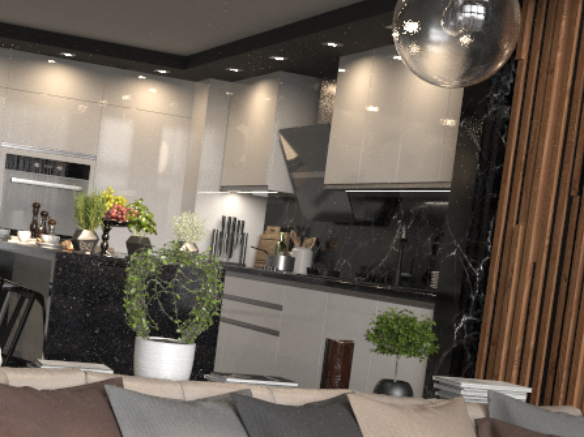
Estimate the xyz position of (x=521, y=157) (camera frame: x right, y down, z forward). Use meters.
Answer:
(1.06, -0.28, 5.48)

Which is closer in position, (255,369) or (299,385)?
(299,385)

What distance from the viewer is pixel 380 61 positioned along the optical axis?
6.93 meters

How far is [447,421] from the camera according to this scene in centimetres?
380

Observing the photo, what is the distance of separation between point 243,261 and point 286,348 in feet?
6.25

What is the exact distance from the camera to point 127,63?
338 inches

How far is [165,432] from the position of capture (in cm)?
327

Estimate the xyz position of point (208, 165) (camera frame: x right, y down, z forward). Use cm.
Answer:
(-65, -41, 888)

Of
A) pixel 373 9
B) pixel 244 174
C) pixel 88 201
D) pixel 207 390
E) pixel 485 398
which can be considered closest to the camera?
pixel 207 390

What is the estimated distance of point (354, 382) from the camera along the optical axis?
635cm

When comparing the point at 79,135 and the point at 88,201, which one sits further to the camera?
the point at 79,135

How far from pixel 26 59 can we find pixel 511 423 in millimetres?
5608

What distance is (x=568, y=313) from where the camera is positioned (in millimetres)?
5009

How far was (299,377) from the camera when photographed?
22.8 feet

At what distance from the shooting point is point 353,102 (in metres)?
7.17

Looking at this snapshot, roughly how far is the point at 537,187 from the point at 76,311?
88.3 inches

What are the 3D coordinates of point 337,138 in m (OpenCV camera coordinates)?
(0.28, -0.49, 7.29)

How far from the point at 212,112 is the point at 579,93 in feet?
13.6

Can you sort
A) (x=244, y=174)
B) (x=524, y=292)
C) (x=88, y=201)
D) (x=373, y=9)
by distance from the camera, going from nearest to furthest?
(x=524, y=292)
(x=88, y=201)
(x=373, y=9)
(x=244, y=174)

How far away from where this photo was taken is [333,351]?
14.0 feet

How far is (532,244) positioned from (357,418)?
193cm

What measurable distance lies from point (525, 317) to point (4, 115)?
467cm

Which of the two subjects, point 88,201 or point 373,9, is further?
point 373,9
